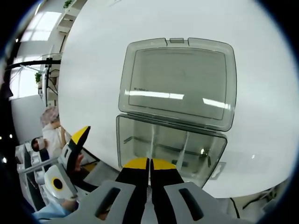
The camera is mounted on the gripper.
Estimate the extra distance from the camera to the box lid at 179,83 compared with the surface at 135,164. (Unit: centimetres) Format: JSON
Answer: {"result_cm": 3.3}
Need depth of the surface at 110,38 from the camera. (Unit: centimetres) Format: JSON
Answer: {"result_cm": 18.4}
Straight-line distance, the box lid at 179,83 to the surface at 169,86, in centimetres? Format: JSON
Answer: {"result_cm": 1.5}
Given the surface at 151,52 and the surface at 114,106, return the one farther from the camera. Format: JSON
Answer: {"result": "surface at 114,106"}
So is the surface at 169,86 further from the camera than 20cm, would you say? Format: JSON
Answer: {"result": false}
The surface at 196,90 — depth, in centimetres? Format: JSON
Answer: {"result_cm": 11.3}
